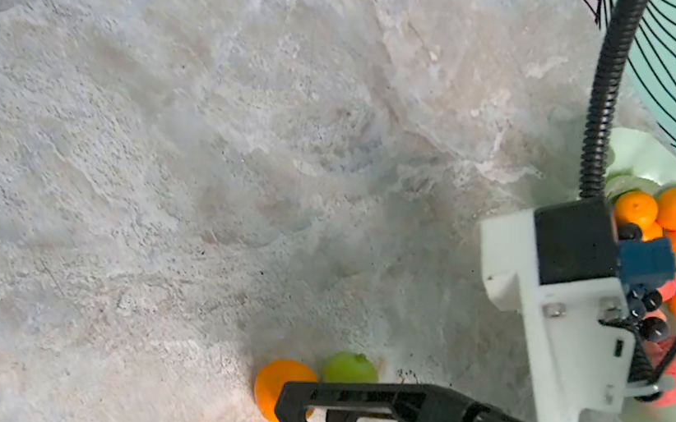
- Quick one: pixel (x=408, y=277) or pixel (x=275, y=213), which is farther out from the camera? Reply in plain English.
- Pixel (x=408, y=277), I'd say.
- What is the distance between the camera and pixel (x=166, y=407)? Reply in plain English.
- The camera is 25 centimetres from pixel (x=166, y=407).
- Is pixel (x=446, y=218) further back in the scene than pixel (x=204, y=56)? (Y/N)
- Y.
